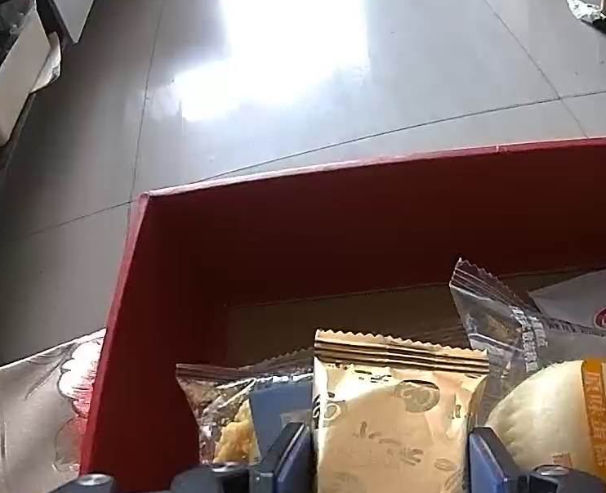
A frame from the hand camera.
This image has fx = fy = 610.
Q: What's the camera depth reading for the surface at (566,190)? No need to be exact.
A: 21 centimetres
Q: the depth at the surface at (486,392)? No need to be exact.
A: 16 centimetres
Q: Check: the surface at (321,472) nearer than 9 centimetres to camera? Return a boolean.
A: False
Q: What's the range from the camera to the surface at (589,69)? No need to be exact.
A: 76 centimetres
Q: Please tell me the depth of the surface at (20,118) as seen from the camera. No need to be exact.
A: 73 centimetres
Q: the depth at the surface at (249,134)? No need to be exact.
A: 81 centimetres
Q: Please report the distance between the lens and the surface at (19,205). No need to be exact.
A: 81 centimetres
